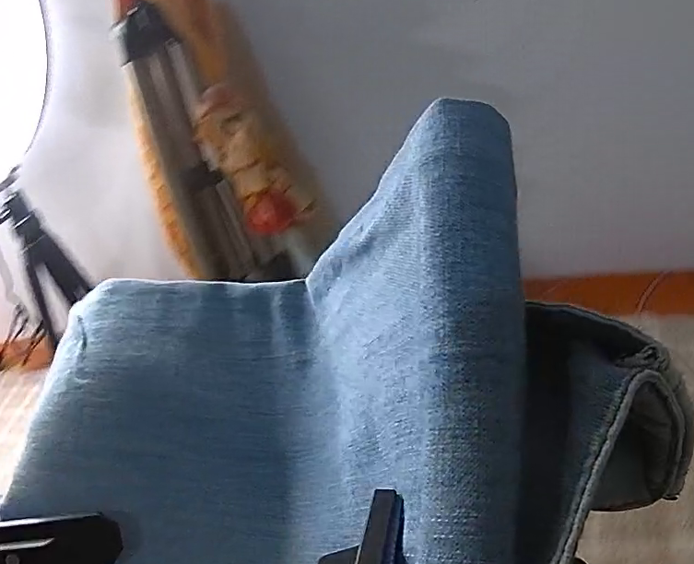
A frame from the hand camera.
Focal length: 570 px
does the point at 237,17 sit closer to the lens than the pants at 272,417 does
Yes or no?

no

